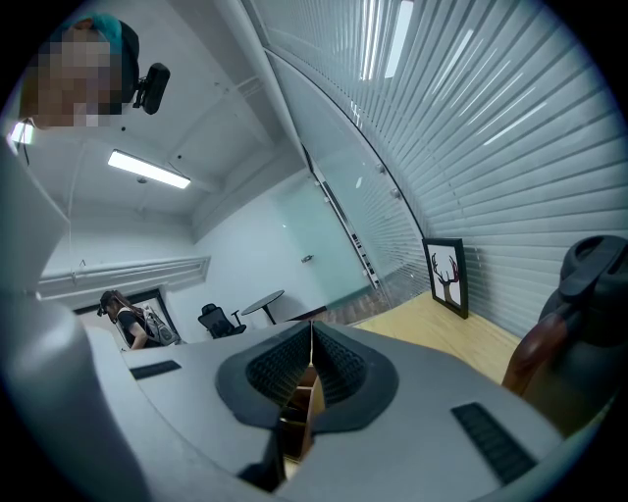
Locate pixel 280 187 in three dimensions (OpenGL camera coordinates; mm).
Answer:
(-644, 1162, -2627)

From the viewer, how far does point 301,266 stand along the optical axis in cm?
260.7

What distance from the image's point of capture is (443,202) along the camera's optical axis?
11.58 inches

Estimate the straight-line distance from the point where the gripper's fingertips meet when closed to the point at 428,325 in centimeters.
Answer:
41.8

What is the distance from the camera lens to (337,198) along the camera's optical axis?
4.950ft

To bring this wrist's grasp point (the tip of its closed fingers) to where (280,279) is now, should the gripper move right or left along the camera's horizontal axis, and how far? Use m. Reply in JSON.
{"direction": "left", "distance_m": 0.633}

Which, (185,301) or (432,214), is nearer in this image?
(432,214)

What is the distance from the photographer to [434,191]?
12.03 inches

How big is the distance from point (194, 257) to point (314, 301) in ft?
8.680

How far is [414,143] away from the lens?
0.904 feet

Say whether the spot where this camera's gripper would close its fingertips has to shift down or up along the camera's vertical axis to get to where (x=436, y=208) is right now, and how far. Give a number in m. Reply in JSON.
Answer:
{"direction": "up", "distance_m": 0.165}

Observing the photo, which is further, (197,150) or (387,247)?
(197,150)

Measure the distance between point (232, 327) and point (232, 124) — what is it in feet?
12.257

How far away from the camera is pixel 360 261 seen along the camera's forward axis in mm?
2431

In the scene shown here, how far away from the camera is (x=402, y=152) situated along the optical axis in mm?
334

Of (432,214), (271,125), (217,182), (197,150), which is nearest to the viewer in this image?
(432,214)

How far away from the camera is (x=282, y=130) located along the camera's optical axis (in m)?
2.446

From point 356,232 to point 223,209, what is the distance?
2899 mm

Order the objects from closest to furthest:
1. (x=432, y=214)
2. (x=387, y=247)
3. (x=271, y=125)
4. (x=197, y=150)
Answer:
(x=432, y=214), (x=387, y=247), (x=197, y=150), (x=271, y=125)

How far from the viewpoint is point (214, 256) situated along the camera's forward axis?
2942 millimetres

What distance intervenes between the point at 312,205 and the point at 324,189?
34.2 centimetres

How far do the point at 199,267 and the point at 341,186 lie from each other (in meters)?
3.645

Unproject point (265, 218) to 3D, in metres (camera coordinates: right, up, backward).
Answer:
(-0.929, 0.594, -2.696)

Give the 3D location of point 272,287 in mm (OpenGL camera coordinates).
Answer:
(-807, -737, -2729)

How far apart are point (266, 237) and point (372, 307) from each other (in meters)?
2.160

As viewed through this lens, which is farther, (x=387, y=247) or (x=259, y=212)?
(x=259, y=212)

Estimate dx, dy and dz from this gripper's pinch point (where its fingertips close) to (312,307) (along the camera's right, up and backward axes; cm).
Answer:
(-2.8, -102.2, -252.5)
